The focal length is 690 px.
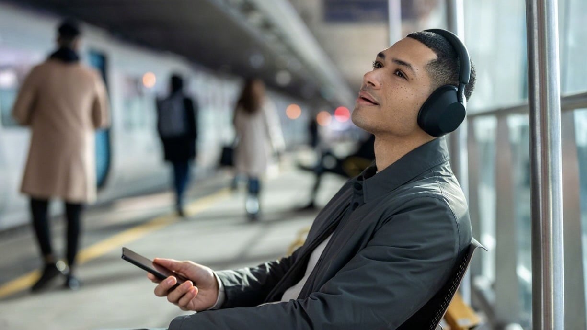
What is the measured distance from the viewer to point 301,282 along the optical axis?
73.2 inches

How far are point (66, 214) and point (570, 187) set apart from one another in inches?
138

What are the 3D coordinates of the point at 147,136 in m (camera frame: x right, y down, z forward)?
(-2.76, -0.53, 12.92)

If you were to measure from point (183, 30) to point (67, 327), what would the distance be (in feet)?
34.1

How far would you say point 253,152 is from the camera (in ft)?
26.8

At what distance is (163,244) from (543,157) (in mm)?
5353

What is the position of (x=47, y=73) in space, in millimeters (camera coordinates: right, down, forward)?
(-1700, -636, 4738)

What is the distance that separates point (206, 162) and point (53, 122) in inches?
532

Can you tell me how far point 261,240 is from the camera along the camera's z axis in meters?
6.75

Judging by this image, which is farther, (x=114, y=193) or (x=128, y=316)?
(x=114, y=193)

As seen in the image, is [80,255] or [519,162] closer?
[519,162]

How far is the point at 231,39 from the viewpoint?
607 inches

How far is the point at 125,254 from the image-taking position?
171cm

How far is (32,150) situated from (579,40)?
3.59 meters

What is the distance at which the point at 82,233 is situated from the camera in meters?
7.26

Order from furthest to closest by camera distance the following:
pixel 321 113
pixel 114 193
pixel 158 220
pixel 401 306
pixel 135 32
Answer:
pixel 321 113 > pixel 135 32 > pixel 114 193 > pixel 158 220 > pixel 401 306

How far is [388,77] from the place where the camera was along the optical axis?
66.4 inches

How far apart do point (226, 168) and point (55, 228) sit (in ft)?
6.96

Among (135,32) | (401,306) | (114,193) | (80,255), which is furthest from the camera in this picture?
(135,32)

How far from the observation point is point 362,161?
7.56 meters

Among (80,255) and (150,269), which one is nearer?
(150,269)

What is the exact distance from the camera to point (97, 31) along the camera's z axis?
11.0m

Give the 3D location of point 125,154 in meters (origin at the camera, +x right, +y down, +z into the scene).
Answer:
(-2.84, -0.18, 11.59)
